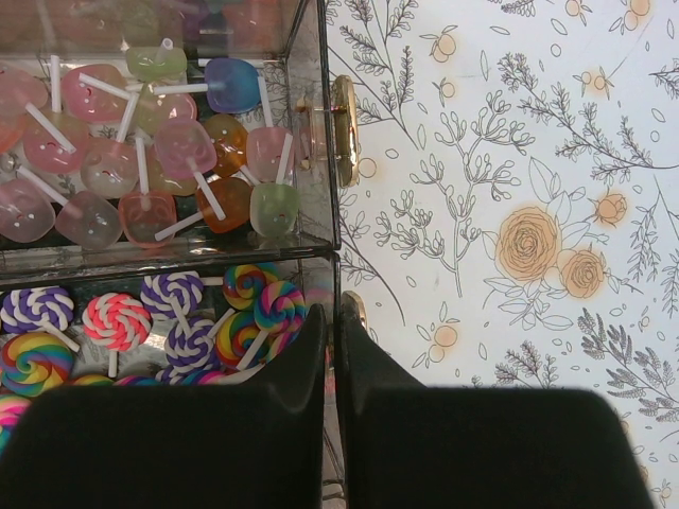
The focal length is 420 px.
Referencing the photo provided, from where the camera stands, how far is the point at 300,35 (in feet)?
0.480

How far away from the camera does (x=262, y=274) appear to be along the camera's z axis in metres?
0.157

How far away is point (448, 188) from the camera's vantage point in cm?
20.3

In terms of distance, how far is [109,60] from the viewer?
150 millimetres

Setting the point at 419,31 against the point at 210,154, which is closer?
the point at 210,154

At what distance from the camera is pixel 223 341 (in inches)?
6.18

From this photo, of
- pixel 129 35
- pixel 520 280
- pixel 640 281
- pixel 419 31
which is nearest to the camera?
pixel 129 35

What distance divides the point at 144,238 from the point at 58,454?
14.1 centimetres

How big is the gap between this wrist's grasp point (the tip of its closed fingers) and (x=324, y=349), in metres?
0.047

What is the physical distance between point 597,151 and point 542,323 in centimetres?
9.8

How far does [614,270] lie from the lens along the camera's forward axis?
23.4 cm

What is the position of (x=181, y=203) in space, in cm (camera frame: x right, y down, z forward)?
(-6.1, -2.2, 16.2)

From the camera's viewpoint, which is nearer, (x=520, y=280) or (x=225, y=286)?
(x=225, y=286)

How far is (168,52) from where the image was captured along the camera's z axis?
0.482 feet

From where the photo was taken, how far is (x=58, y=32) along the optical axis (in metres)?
0.138

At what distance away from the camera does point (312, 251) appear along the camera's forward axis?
13.6 centimetres

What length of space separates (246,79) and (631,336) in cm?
25.2

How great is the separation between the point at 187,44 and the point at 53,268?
9.4 cm

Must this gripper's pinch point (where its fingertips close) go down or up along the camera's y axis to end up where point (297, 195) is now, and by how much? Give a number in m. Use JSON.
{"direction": "up", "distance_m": 0.042}

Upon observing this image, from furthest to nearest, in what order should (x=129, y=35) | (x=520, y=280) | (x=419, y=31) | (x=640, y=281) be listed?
(x=640, y=281)
(x=520, y=280)
(x=419, y=31)
(x=129, y=35)

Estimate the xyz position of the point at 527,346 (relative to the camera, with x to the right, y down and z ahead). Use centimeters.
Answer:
(10.3, 4.8, 22.6)

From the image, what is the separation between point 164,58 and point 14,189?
0.233ft

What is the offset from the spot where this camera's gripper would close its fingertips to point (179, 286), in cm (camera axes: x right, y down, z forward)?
(-5.7, -0.9, 0.3)

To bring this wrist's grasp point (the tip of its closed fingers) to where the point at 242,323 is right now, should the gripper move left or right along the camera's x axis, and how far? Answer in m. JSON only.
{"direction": "left", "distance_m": 0.036}

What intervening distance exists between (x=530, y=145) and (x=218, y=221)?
0.524ft

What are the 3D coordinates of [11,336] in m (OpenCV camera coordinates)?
(-0.116, 0.027, 0.146)

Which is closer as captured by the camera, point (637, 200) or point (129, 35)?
point (129, 35)
